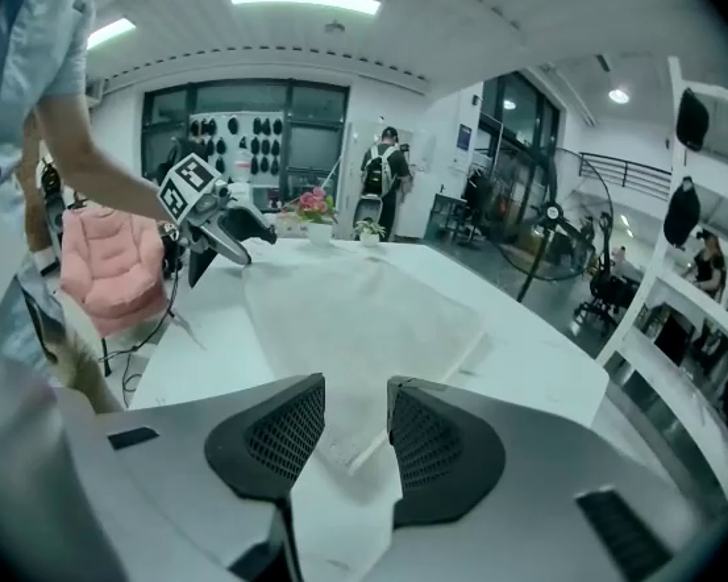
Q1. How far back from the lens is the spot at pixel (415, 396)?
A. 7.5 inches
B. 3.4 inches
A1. B.

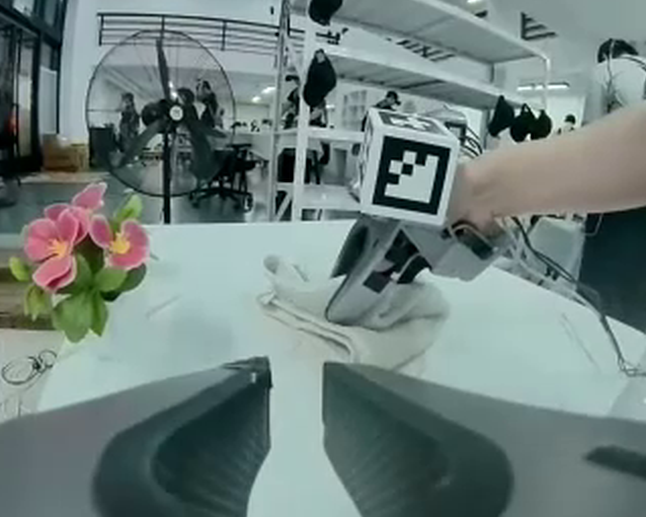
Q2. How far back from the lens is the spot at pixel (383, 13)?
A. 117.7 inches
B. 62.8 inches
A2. B.

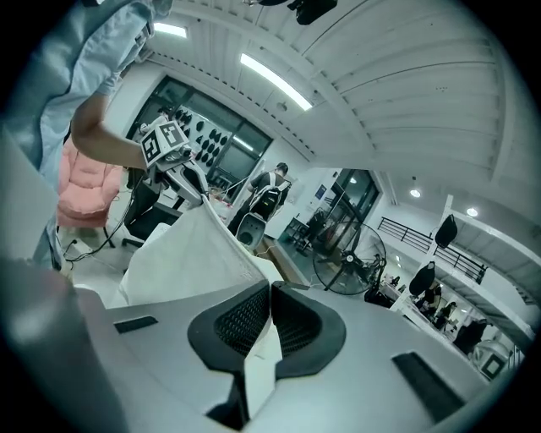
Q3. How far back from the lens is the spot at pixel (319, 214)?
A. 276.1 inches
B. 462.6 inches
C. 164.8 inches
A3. C.

